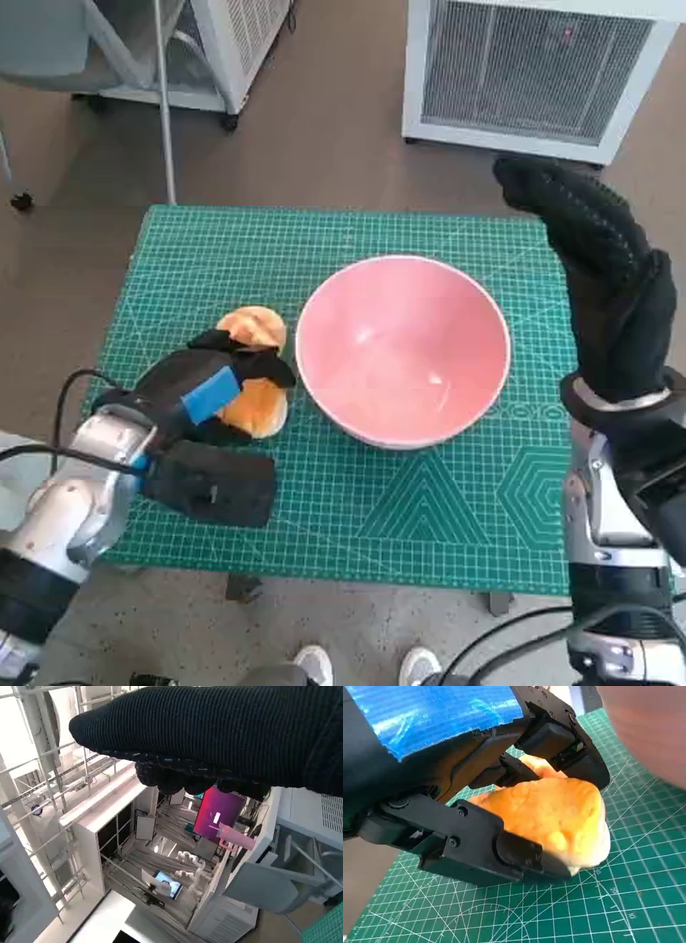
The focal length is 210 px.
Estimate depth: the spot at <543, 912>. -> 11.7 cm
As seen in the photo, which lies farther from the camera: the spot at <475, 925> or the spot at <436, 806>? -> The spot at <475, 925>
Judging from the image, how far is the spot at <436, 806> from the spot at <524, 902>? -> 8.5 cm
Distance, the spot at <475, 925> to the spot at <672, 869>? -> 11.4 cm
